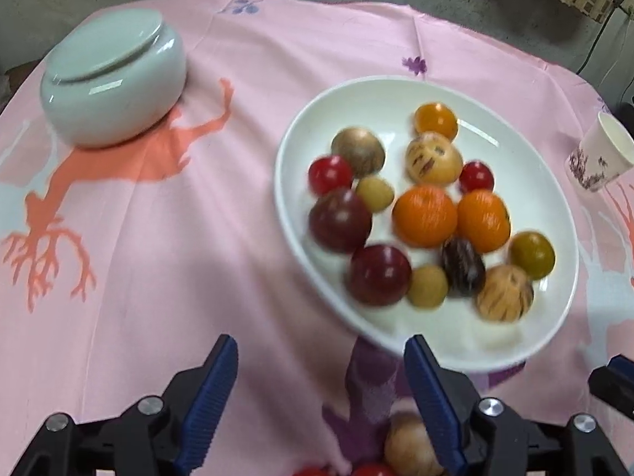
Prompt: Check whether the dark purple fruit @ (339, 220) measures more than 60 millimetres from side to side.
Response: No.

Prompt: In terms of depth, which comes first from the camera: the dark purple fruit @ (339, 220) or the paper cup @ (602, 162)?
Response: The dark purple fruit.

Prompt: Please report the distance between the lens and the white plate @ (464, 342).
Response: 20.7 centimetres.

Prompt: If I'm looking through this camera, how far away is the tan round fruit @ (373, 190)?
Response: 22.5 centimetres.

